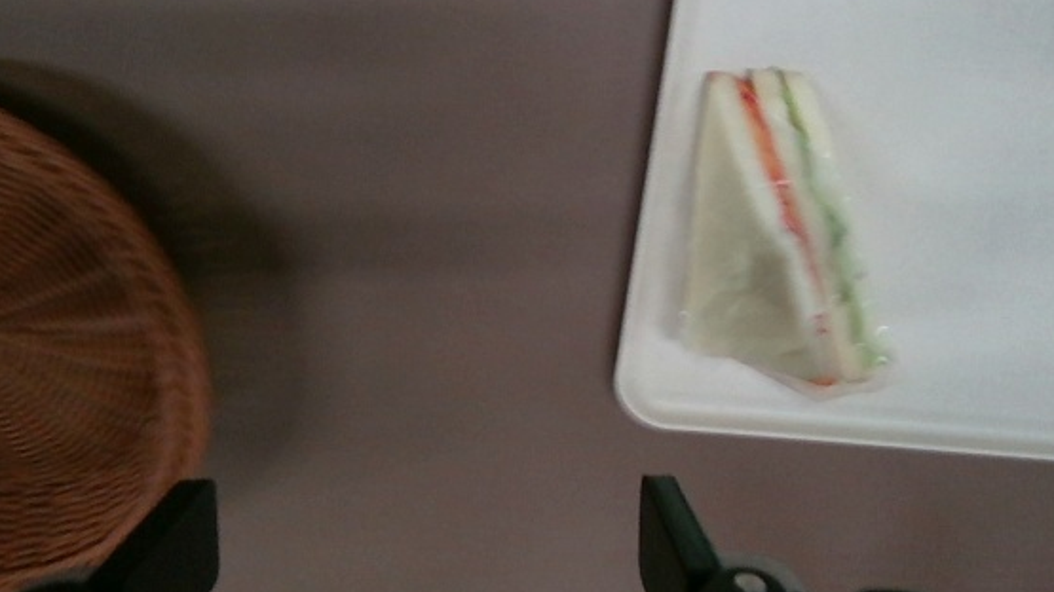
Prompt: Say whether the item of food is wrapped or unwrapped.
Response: It appears to be wrapped in clear plastic.

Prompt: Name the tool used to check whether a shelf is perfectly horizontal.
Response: A spirit level

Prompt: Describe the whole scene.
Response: A triangular sandwich with red and green fillings lies on a white tray at the upper right. A round, reddish-brown woven basket is partly visible at the left, casting a shadow on the plain brownish surface. Two dark gripper fingers reach in from the bottom edge.

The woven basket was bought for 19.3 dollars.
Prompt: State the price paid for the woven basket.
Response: 19.3 dollars

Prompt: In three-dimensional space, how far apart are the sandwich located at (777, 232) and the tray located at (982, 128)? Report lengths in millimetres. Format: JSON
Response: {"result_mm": 115}

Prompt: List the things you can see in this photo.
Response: There is a wicker basket, a white tray and a wrapped sandwich on a brownish surface, with dark gripper fingers at the bottom edge.

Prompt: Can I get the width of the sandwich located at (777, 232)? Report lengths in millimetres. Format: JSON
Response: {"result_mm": 81}

